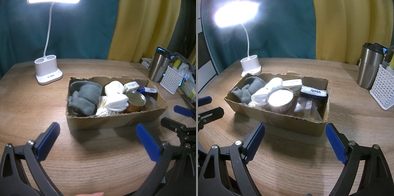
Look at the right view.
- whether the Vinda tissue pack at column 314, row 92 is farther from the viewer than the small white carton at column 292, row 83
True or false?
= false
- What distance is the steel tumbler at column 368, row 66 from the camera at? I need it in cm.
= 22.3
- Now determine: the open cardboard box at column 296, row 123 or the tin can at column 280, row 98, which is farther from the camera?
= tin can
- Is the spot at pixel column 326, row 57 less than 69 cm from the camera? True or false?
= true
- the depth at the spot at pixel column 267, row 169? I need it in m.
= 0.139
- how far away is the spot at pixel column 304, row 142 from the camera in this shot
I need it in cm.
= 17.9
